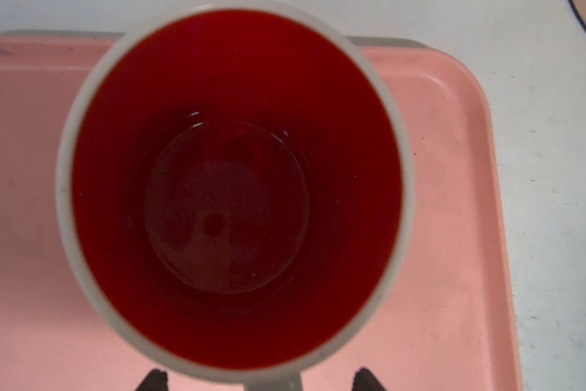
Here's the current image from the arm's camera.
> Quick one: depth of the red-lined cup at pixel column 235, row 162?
0.154m
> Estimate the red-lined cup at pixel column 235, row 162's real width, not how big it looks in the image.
0.083m
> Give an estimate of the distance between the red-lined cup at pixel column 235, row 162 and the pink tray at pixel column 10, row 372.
0.127m
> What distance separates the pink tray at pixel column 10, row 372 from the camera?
0.136m
